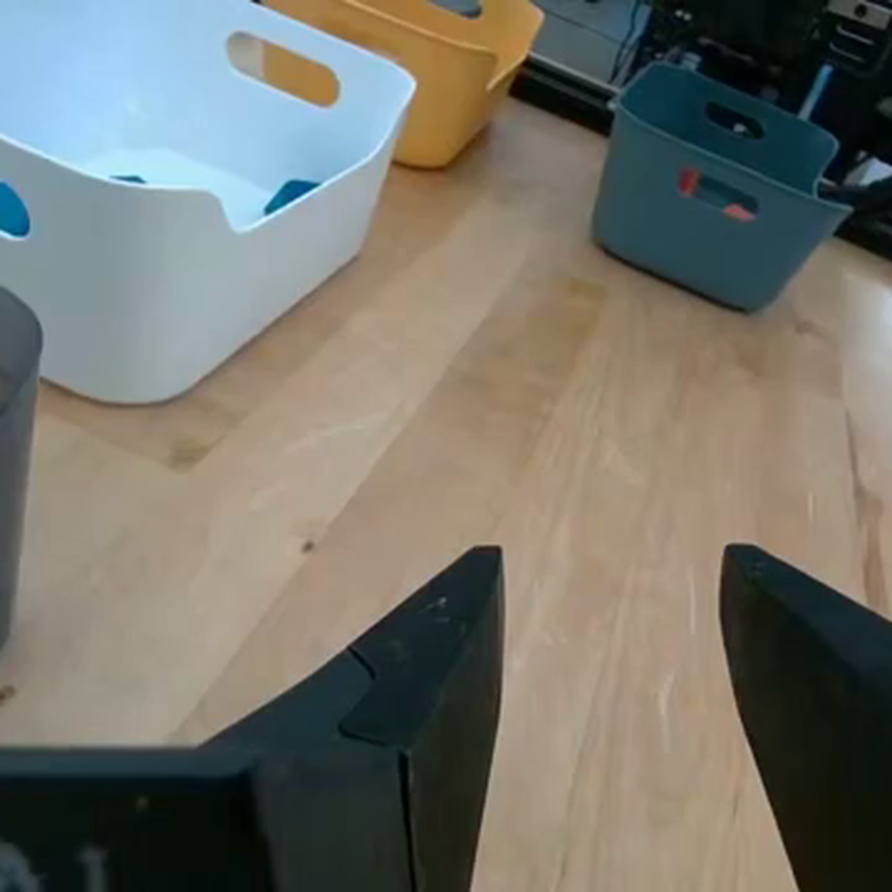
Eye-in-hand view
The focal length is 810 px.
Query: how much further forward from the jaw tips to the teal bin seen at (714, 219)
A. 36.1 cm B. 24.3 cm C. 11.0 cm D. 16.4 cm
Result: A. 36.1 cm
Query: Move the end effector until it points at the orange bin seen at (462, 53) — how far in each direction, sideways and vertical?
A. 4.9 cm left, then 11.1 cm down B. 4.9 cm left, then 11.1 cm up C. 4.9 cm right, then 11.1 cm down D. 4.9 cm right, then 11.1 cm up
Result: B. 4.9 cm left, then 11.1 cm up
Query: State whether the teal bin seen at (714, 219) appears left or right of the gripper.
A. right B. left
Result: A. right
Query: What depth does the camera see the orange bin seen at (462, 53) at?
A. 75.2 cm B. 24.7 cm C. 14.2 cm D. 43.1 cm
Result: D. 43.1 cm
Query: In the tool frame, what's the up-or-down component of the offset to the teal bin seen at (714, 219) from the tool axis?
A. 2.6 cm up B. 2.6 cm down
Result: A. 2.6 cm up
